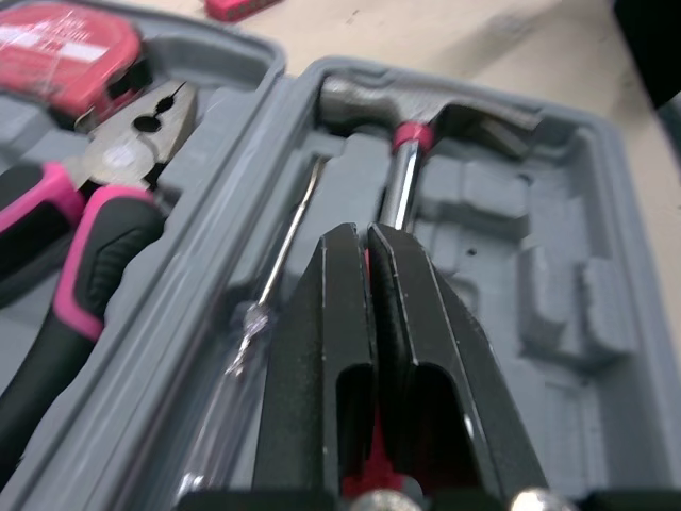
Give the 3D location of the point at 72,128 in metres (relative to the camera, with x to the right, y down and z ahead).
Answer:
(-0.092, -0.043, 0.142)

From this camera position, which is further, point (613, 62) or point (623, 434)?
point (613, 62)

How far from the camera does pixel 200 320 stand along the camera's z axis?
0.325 feet

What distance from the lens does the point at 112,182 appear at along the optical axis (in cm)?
12.3

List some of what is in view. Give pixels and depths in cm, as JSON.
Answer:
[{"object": "hammer", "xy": [426, 105], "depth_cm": 15.0}, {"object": "thin screwdriver", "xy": [255, 318], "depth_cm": 10.8}]

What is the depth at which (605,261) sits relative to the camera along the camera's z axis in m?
0.123

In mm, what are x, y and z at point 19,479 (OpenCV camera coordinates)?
(-61, 43, 78)

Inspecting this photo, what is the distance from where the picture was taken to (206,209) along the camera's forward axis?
12.0 cm

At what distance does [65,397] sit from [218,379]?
0.033 metres

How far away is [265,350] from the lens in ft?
0.358

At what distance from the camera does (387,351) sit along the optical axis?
0.214ft

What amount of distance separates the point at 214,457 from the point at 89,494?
0.082ft

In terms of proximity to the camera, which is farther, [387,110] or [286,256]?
[387,110]

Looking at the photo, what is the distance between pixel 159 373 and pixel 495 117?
14.1cm

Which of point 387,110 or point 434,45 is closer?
point 387,110

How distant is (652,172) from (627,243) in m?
0.086

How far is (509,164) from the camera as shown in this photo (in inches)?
6.54

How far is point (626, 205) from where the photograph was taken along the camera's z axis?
0.132 meters
